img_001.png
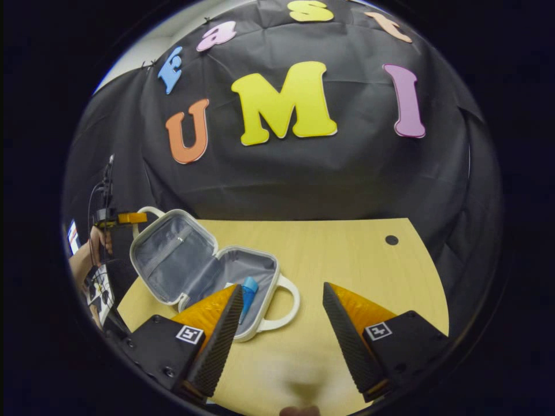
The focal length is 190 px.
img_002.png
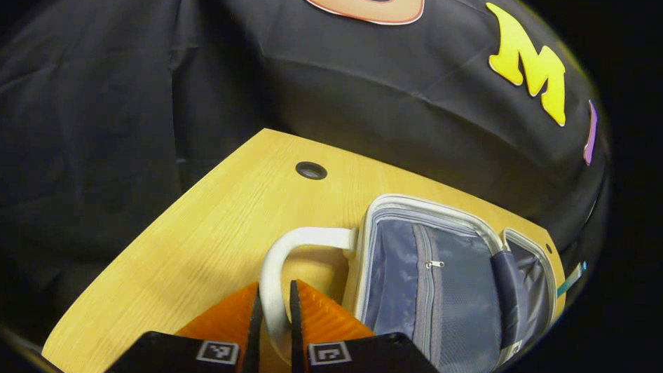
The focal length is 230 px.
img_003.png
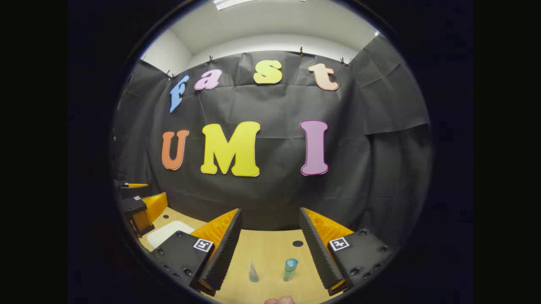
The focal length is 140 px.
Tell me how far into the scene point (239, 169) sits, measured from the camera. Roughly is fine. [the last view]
Around 29 inches.

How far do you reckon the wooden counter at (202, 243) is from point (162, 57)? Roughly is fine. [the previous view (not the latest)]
Looks like 16 inches.

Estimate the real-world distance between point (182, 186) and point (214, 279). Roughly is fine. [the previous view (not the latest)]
It's about 16 inches.

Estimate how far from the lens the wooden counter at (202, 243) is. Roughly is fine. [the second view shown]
It's 7 inches away.

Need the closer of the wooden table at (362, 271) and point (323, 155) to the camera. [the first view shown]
That would be the wooden table at (362, 271).

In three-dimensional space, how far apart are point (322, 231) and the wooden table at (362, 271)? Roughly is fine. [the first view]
Roughly 10 inches in a straight line.

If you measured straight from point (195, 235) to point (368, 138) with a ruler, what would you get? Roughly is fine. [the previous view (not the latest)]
Somewhere around 15 inches.

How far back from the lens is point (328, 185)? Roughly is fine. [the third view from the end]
Looks like 28 inches.

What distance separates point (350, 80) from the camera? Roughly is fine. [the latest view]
The depth is 29 inches.

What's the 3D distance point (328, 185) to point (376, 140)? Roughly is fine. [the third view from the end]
approx 11 inches

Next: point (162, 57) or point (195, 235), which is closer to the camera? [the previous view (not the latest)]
Point (195, 235), it seems.

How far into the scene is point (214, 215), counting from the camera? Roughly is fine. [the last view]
Roughly 30 inches from the viewpoint.

